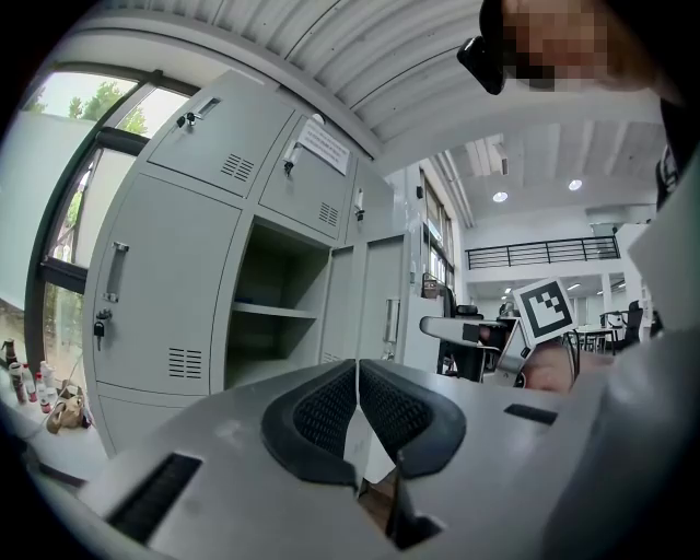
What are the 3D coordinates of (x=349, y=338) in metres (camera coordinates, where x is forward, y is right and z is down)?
(0.386, -0.006, 0.143)

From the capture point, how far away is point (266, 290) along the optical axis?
69.5 centimetres

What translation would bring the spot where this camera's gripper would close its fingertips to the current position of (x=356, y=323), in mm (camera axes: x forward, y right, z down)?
(274, 1, 50)

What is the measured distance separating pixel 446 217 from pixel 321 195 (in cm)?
651.7

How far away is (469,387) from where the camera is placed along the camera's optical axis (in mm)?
62

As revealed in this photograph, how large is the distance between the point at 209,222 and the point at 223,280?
0.13m

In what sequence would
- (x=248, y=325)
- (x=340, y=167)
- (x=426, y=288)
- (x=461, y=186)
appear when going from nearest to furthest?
(x=340, y=167), (x=248, y=325), (x=426, y=288), (x=461, y=186)

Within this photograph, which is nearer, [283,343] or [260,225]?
[260,225]

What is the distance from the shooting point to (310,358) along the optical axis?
1.644 ft

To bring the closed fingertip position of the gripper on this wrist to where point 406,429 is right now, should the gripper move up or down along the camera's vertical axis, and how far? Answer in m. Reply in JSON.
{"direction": "down", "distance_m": 0.019}

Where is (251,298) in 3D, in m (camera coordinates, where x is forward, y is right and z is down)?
(0.644, -0.434, 0.079)

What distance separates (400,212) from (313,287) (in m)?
0.71

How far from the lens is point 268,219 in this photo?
0.37 m

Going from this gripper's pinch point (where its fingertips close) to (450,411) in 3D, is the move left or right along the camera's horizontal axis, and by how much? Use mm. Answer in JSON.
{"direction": "right", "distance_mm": 31}

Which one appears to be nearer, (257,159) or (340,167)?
(257,159)

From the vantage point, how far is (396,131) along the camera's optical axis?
1.30 m

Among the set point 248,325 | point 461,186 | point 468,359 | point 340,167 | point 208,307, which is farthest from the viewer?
point 461,186

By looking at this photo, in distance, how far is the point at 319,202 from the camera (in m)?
0.48

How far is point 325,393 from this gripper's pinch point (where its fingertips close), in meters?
0.04

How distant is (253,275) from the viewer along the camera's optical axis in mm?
654

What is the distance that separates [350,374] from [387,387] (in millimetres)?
27

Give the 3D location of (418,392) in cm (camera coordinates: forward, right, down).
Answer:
(6.5, 3.1, 5.3)

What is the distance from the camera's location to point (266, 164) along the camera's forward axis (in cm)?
35.6

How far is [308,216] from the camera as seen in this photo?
45.1 cm

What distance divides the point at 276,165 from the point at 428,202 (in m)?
4.41

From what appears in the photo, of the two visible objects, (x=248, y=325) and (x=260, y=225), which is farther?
(x=248, y=325)

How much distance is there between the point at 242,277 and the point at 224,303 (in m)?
0.39
